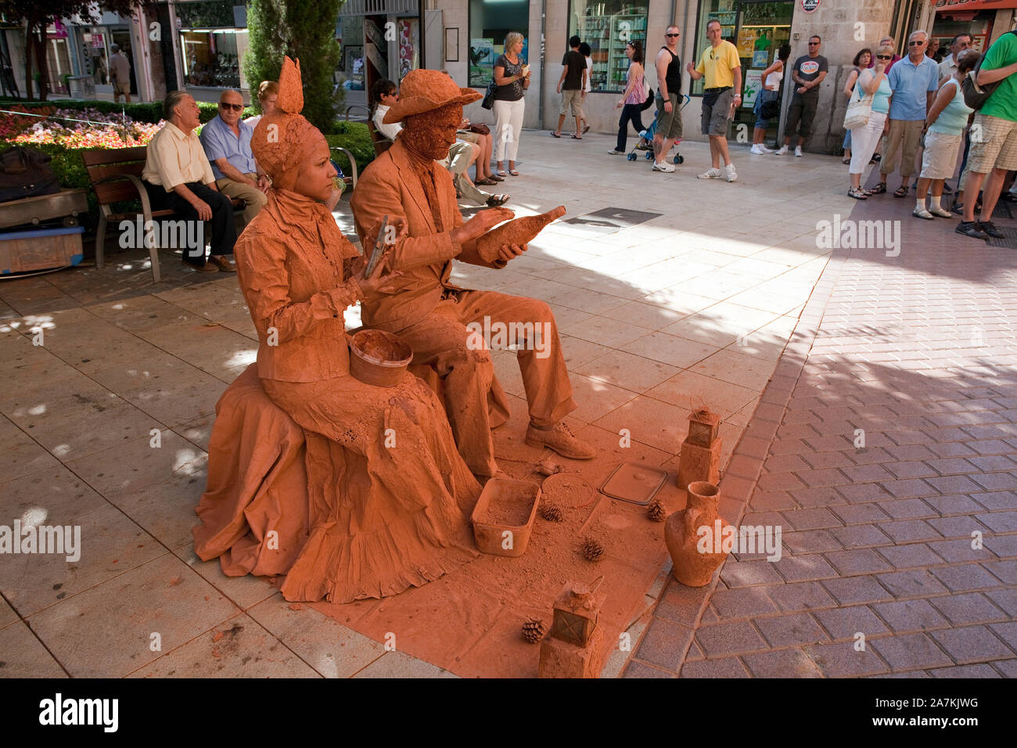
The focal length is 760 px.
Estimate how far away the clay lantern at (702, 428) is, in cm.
386.3
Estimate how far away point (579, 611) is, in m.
2.520
